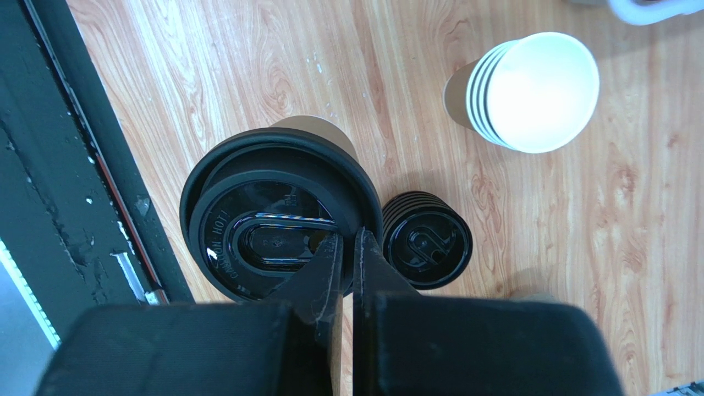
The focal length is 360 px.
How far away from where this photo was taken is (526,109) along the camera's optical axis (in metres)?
0.270

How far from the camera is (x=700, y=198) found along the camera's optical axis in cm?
46.2

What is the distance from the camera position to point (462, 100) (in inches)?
12.30

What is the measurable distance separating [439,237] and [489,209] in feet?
0.344

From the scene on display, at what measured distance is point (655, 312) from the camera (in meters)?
0.504

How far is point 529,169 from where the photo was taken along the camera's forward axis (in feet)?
1.389

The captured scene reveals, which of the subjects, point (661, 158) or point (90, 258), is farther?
point (661, 158)

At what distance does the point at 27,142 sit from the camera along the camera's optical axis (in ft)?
1.141

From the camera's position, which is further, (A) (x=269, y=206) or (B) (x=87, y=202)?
(B) (x=87, y=202)

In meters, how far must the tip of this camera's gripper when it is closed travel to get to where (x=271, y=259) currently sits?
0.033

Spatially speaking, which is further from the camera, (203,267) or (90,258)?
(90,258)

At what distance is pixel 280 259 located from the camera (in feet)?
0.494

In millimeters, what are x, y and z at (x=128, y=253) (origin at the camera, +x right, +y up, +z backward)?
(-243, -63, -391)

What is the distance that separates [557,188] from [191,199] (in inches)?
17.04

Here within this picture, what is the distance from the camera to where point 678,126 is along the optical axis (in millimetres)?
431

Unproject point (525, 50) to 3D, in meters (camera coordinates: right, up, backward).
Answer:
(0.130, 0.107, -0.257)

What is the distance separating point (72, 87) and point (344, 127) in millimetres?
276

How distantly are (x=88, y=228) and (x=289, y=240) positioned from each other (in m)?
0.344

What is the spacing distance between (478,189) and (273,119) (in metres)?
0.250

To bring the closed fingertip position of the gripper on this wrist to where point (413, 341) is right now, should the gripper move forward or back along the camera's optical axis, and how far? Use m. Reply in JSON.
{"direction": "back", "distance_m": 0.118}

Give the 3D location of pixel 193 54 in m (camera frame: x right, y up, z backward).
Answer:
(-0.153, 0.141, -0.349)

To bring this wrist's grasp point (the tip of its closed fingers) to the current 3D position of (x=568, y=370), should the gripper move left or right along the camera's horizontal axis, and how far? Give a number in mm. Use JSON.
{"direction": "right", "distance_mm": 20}

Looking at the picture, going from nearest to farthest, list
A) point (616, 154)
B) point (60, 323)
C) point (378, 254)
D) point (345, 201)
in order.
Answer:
point (378, 254) < point (345, 201) < point (60, 323) < point (616, 154)

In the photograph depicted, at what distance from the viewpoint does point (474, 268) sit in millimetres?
450

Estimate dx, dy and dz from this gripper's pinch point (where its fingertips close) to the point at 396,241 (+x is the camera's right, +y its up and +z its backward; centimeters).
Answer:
(4.9, -2.7, -20.0)

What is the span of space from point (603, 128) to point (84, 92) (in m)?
0.575

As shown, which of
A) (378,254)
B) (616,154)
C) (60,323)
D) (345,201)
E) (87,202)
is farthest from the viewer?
(616,154)
